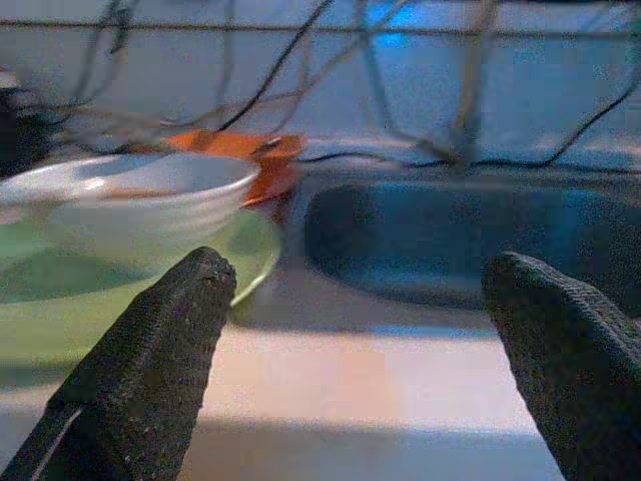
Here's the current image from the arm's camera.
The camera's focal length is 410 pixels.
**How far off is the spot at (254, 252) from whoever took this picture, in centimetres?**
31.4

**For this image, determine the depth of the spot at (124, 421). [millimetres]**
58

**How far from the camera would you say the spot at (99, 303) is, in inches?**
9.6

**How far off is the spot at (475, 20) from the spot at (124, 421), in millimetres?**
630

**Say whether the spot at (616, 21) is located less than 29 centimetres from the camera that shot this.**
No.

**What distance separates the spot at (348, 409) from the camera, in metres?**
0.190

